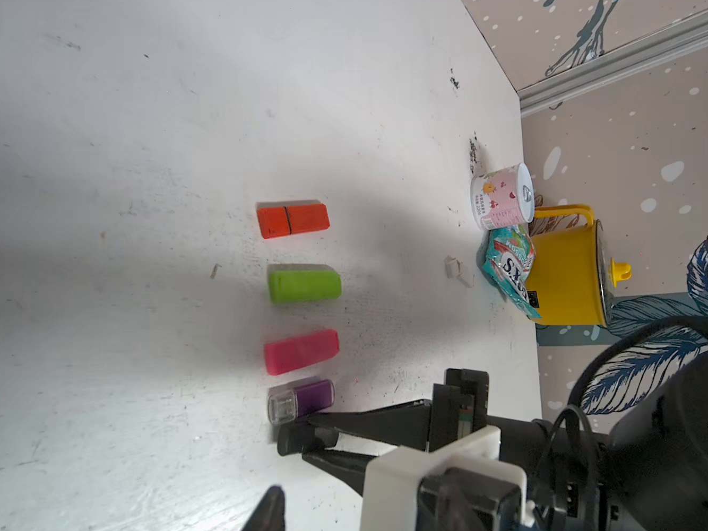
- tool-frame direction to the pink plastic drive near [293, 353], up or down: down
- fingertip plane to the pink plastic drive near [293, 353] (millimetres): 118
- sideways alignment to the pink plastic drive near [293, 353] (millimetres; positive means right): -40
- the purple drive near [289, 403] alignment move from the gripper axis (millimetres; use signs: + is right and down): (-42, 62)
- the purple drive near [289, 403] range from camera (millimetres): 214
